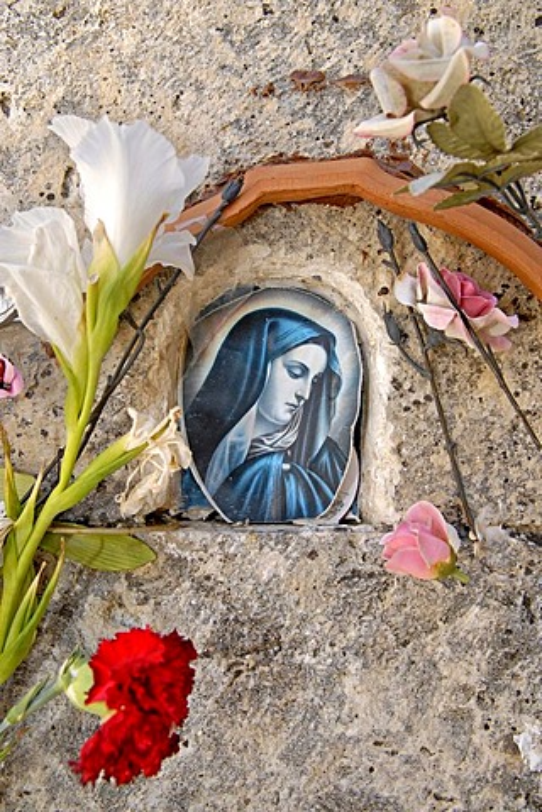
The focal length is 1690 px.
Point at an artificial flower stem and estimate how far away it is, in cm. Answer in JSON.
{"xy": [432, 379], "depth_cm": 85.7}
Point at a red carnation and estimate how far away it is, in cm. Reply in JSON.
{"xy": [138, 704], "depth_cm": 69.2}
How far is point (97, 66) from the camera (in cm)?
90.5
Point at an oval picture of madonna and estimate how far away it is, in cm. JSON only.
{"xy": [273, 408], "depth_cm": 90.6}
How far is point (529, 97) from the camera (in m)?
0.876
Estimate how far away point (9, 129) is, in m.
0.908
